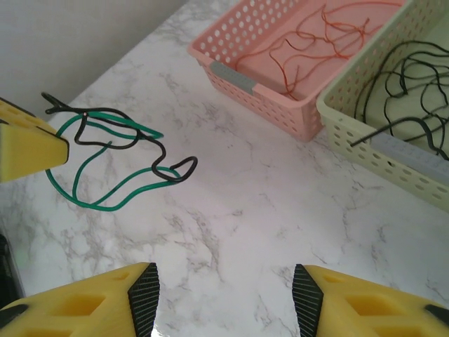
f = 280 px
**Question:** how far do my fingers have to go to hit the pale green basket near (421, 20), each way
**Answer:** Looks like 23.3 cm right, 9.0 cm up and 30.8 cm forward.

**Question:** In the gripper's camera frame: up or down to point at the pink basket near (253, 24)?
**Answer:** Up, in its own frame.

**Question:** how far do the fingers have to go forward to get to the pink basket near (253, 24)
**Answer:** 42.5 cm more.

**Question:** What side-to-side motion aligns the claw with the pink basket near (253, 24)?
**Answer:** Something like 4.2 cm right.

